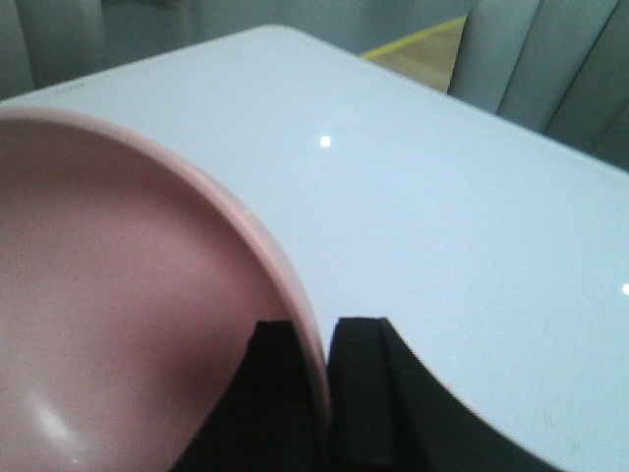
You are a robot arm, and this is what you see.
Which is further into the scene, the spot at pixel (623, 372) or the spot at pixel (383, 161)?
the spot at pixel (383, 161)

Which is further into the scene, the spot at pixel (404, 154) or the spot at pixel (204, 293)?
the spot at pixel (404, 154)

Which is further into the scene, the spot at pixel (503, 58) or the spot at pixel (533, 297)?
the spot at pixel (503, 58)

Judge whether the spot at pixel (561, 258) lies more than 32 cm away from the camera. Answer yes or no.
yes

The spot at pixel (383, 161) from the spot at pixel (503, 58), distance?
around 63.6 cm

